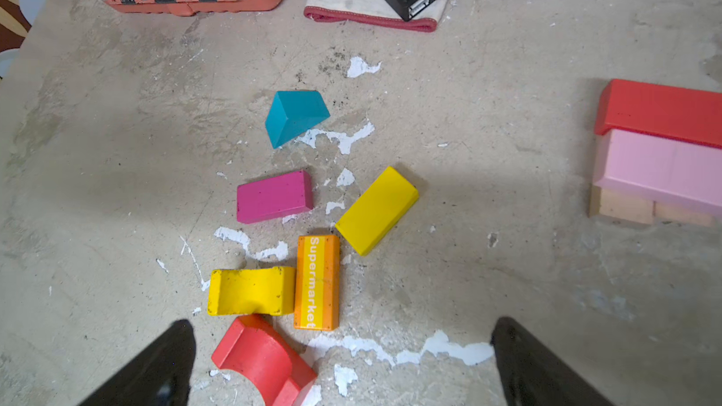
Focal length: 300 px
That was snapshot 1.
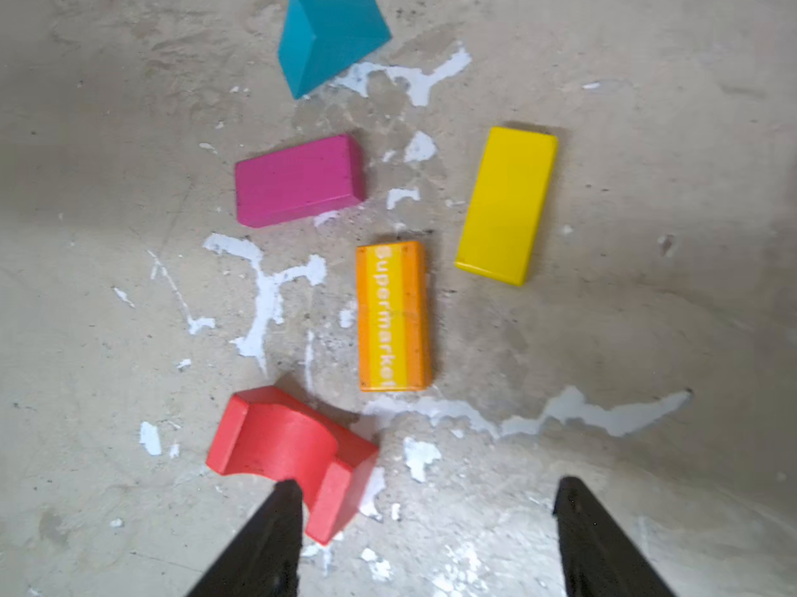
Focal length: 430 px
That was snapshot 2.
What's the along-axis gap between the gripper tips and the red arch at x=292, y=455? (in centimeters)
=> 6.7cm
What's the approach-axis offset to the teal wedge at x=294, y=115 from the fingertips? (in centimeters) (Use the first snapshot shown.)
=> 17.4cm
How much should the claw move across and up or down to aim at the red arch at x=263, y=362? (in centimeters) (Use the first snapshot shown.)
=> left by 5.0cm, down by 10.9cm
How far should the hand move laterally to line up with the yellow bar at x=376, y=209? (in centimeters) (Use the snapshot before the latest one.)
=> right by 2.7cm
